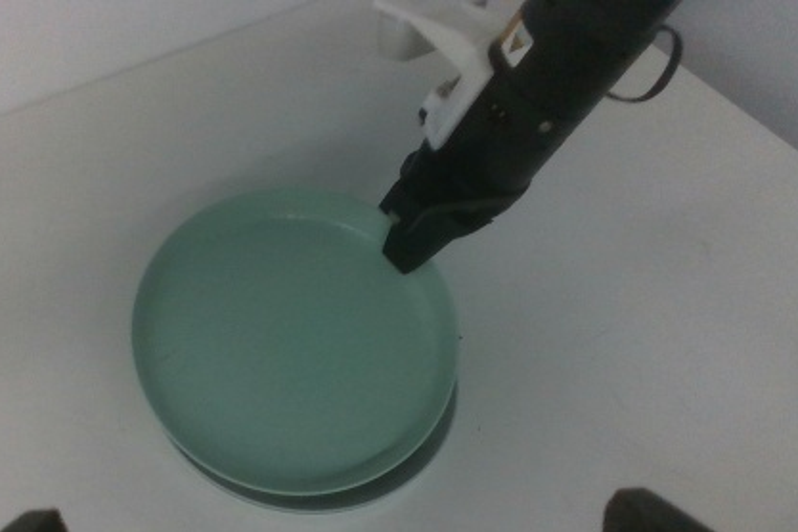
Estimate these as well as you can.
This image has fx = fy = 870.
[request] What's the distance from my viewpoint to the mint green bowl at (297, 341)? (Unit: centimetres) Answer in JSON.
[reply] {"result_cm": 55.9}
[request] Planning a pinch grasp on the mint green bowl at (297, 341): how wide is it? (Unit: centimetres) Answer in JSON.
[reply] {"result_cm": 20.1}
